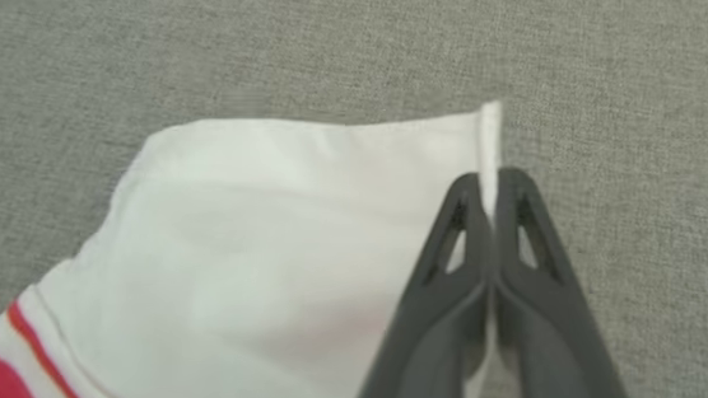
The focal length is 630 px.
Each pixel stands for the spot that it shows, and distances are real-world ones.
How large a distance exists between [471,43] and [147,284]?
4.57 inches

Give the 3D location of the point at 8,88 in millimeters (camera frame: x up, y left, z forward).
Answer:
(34, 102, 205)

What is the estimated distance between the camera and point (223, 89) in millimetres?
196

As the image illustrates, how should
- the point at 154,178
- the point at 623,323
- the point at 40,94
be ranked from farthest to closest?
1. the point at 40,94
2. the point at 154,178
3. the point at 623,323

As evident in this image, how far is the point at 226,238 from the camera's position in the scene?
0.552 feet

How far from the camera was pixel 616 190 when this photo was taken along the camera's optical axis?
0.171m

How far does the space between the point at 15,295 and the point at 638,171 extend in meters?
0.171

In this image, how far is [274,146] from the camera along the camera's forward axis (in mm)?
179

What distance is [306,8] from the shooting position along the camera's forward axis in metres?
0.209

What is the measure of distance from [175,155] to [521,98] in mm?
101

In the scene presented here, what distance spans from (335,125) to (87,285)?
0.074m

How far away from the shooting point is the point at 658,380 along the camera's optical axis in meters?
0.153

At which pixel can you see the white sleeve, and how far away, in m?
[262, 257], 0.164 m

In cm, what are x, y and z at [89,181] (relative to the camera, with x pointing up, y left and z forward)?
(0.6, 7.2, 18.9)

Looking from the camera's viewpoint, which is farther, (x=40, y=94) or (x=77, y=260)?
(x=40, y=94)

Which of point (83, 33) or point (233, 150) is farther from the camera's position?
point (83, 33)

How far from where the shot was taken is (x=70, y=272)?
178 millimetres

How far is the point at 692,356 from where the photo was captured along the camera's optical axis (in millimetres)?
154
